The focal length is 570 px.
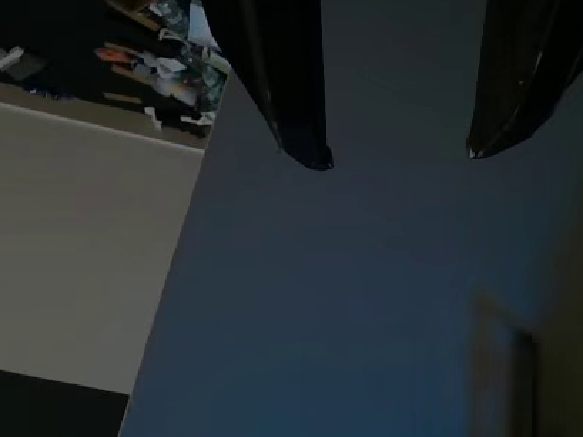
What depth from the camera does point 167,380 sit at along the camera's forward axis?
0.348 m

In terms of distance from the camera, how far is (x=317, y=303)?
0.369m

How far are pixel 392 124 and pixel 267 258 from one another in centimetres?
13.1

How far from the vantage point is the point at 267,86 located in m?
0.084

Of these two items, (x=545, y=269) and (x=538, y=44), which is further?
(x=545, y=269)

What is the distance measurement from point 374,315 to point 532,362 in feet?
0.379

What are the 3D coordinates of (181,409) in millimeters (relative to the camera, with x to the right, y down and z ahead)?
(-65, 114, 345)

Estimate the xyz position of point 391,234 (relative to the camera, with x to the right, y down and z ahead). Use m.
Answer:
(0.069, 0.011, 0.385)

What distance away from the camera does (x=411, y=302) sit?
0.375m

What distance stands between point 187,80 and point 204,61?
0.112 metres

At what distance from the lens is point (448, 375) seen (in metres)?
0.365

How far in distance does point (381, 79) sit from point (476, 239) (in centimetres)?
13.4

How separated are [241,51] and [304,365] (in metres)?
0.302

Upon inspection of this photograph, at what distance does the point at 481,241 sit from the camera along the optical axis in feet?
1.281

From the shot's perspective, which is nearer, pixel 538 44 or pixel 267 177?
pixel 538 44

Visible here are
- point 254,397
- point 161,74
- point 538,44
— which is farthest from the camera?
point 161,74

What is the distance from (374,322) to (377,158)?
0.114 metres

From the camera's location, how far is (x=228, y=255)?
1.217ft

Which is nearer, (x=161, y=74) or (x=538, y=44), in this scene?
(x=538, y=44)

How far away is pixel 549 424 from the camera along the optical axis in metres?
0.363

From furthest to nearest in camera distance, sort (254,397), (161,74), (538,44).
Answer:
(161,74)
(254,397)
(538,44)

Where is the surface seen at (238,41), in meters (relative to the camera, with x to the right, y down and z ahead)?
(-0.007, -0.024, 0.079)

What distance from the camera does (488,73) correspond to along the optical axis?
9.9cm
